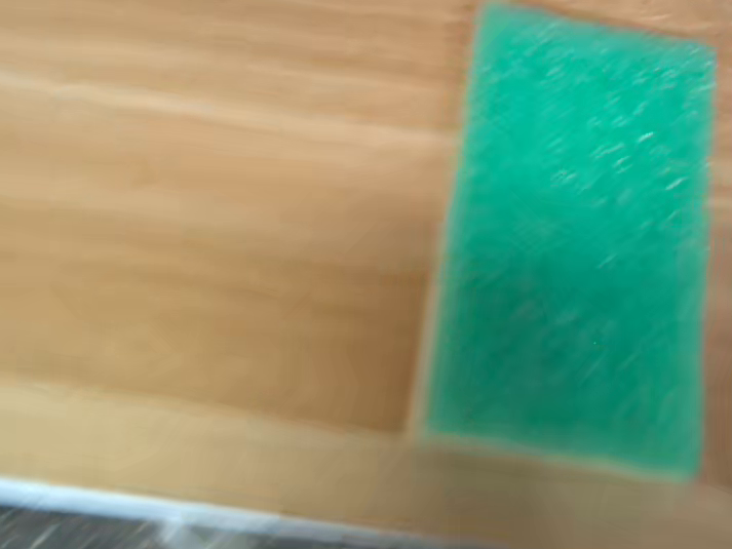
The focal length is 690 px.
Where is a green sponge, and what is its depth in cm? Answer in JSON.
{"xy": [575, 242], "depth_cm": 17.8}
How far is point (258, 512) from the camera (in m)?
0.169
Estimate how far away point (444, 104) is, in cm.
21.0
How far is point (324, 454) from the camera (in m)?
0.175
